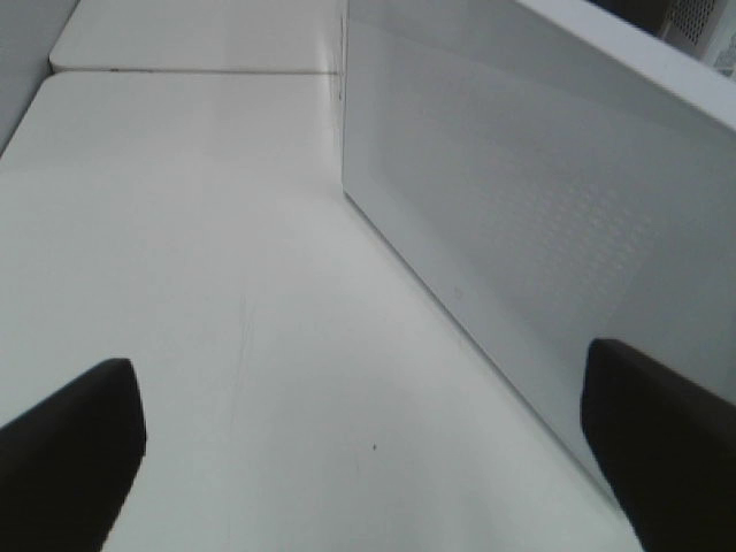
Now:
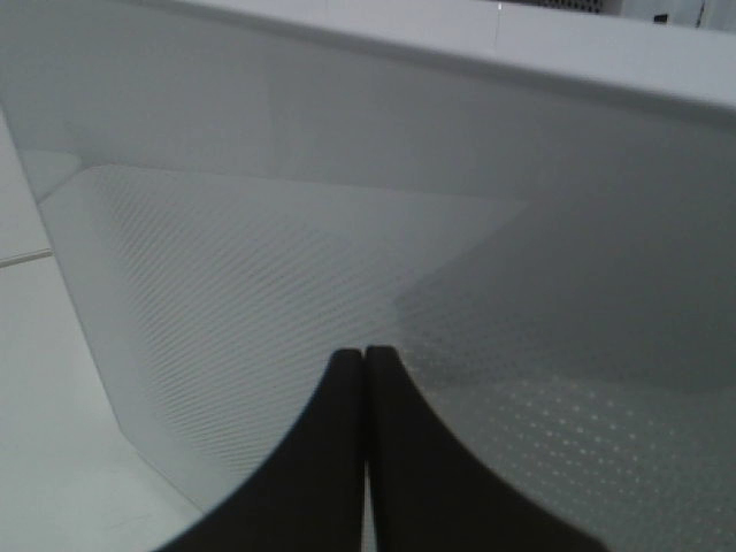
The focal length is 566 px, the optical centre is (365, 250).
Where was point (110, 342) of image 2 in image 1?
[360, 114]
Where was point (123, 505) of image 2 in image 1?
[337, 211]
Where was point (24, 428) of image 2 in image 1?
[286, 162]
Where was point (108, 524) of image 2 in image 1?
[329, 217]
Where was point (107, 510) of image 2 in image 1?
[329, 211]
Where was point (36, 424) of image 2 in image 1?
[292, 162]
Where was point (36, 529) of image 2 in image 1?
[293, 209]
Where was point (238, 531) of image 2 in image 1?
on the gripper
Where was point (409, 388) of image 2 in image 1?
on the gripper
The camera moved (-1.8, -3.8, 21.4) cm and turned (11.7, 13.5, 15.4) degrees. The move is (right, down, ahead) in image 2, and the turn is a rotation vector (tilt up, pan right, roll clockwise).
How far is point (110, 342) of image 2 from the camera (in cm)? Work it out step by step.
Same point in image 1: (360, 114)
Lens distortion: small
Corrected for the turn = (360, 114) rotated by (-11.7, -13.5, -15.4) degrees = (206, 253)
Disparity in x = 206 − 110 = 96 px
Pixels from centre = 206 − 365 = -159 px
Depth = (focal length × move right − pixels from centre × move ahead) / disparity = (566 × (-1.8) − (-159) × 21.4) / 96 = (-1018.8 − (-3402.6)) / 96 = 2383.8 / 96 = 24.8 cm
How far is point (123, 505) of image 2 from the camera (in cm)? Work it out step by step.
Same point in image 1: (337, 211)
Lens distortion: small
Corrected for the turn = (337, 211) rotated by (-11.7, -13.5, -15.4) degrees = (206, 355)
Disparity in y = 355 − 505 = -150 px
Pixels from centre = 355 − 250 = 105 px
Depth = (focal length × move down − pixels from centre × move ahead) / disparity = (566 × (-3.8) − 105 × 21.4) / (-150) = (-2150.8 − 2247) / (-150) = -4397.8 / (-150) = 29.3 cm
